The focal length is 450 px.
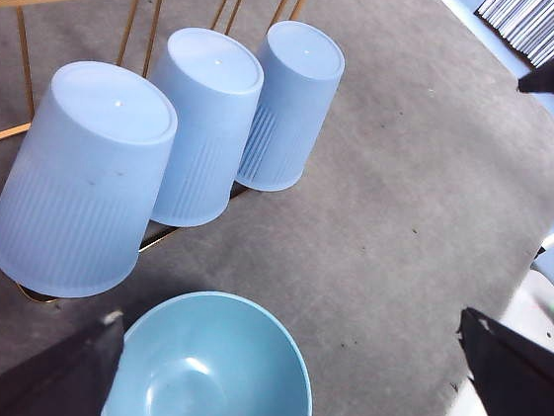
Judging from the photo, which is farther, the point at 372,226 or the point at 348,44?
the point at 348,44

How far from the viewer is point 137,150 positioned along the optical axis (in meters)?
0.21

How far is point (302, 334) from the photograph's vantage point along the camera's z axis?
1.178 feet

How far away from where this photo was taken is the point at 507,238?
21.71 inches

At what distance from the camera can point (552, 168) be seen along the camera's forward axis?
70.3 centimetres

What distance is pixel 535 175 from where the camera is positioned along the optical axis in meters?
0.67

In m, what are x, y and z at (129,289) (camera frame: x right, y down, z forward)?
(-0.104, 0.058, 0.321)

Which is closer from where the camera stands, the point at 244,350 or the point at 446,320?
the point at 244,350

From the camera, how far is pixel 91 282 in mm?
256

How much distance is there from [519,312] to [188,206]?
39.0 cm

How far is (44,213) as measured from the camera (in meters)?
0.22

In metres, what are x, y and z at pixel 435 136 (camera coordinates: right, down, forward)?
(0.216, -0.097, 0.605)

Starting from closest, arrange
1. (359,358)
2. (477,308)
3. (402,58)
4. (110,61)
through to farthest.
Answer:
(359,358), (110,61), (477,308), (402,58)

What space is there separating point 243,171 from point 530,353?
11.14 inches

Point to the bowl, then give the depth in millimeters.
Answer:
(211,384), 296 millimeters

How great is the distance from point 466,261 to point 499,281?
0.153 feet

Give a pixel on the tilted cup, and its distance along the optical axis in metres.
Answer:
[78, 177], 0.210 metres

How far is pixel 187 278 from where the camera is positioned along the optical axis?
0.34 metres
